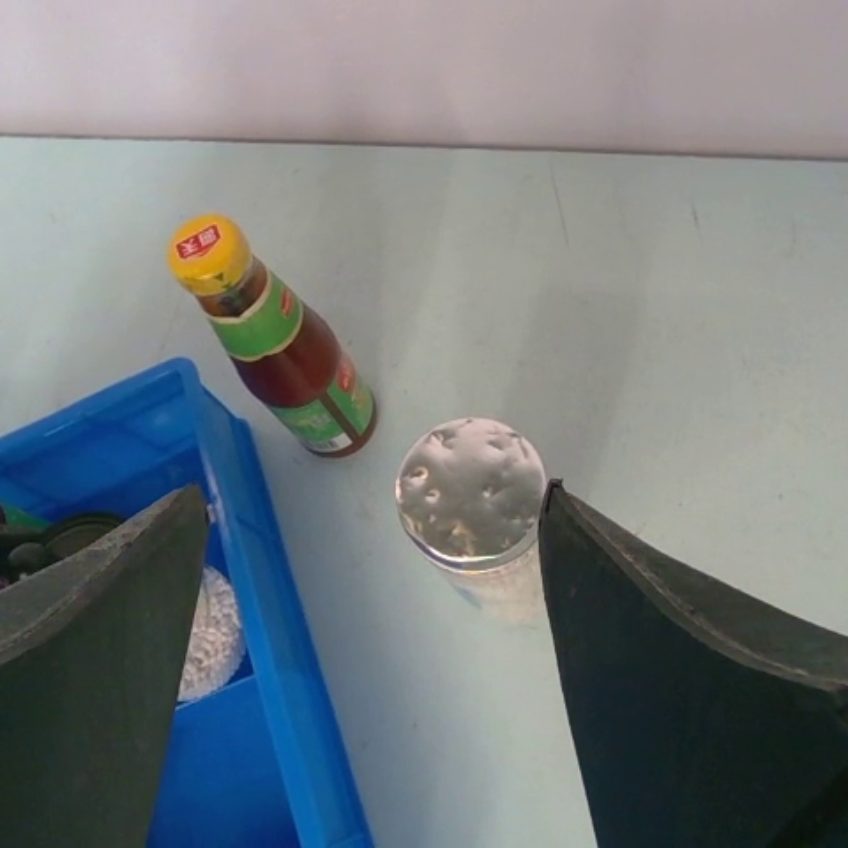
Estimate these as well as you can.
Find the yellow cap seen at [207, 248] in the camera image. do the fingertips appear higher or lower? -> Lower.
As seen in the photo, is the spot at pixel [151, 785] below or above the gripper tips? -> Below.
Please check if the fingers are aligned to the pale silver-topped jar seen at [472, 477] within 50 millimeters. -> No.
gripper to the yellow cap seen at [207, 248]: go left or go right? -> Left.
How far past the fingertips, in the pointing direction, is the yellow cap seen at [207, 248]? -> 165 millimeters.
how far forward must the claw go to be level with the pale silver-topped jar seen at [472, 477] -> 81 millimeters.
